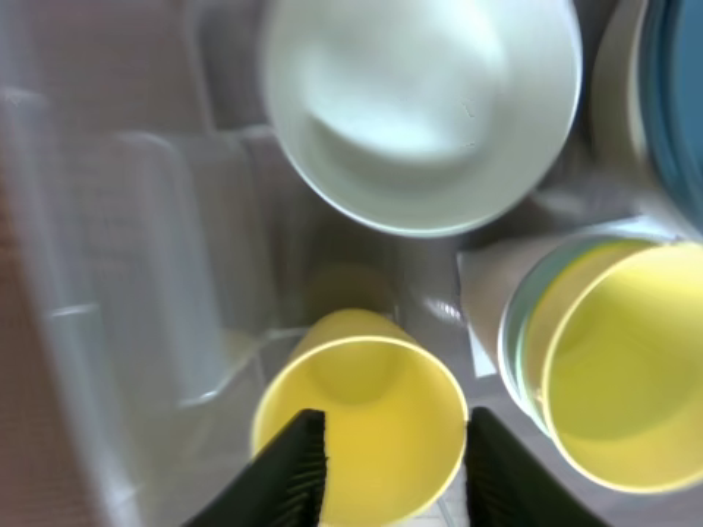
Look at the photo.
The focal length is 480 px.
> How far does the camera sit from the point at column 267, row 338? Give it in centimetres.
26.0 cm
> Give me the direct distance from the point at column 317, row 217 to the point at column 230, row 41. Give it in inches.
3.8 in
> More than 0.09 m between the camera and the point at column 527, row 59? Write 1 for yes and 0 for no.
1
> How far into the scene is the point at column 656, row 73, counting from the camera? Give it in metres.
0.158 m
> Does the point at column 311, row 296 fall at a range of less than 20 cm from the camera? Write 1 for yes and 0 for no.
0
